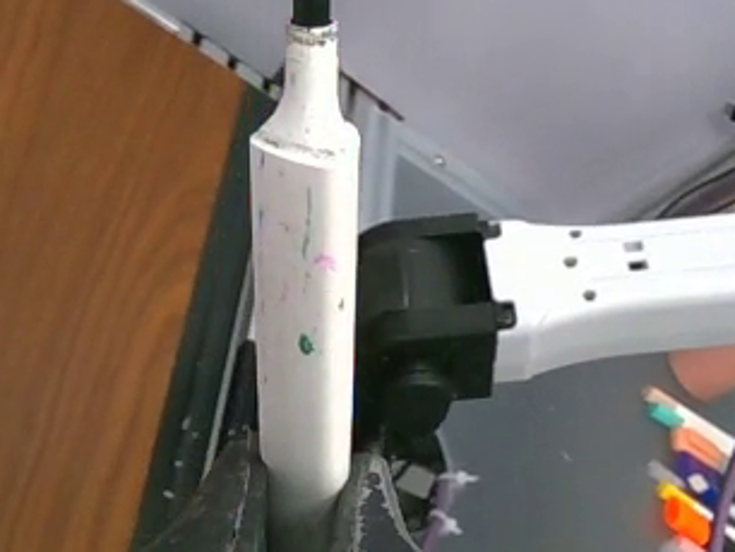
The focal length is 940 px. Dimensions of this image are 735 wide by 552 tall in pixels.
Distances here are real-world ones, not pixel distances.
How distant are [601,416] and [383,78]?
306mm

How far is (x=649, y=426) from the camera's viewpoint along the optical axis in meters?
0.749

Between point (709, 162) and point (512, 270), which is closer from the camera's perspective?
point (512, 270)

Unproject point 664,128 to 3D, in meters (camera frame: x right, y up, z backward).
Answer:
(0.227, 0.113, -0.723)

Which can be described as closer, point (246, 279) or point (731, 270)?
point (731, 270)

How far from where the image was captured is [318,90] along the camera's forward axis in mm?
101

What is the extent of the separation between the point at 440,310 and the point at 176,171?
0.223 meters

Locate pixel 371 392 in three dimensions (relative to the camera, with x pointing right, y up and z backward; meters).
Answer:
(0.002, -0.053, -0.428)

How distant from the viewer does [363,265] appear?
437mm

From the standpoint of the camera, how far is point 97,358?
45.9 cm

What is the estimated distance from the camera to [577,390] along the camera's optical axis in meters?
0.710

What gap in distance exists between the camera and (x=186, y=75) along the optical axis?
2.002ft

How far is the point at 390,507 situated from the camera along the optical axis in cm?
11.2

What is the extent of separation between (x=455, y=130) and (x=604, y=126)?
4.51 inches

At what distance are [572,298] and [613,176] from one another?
381 mm

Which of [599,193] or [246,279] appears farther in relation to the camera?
[599,193]

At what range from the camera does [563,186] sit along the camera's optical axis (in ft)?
2.543
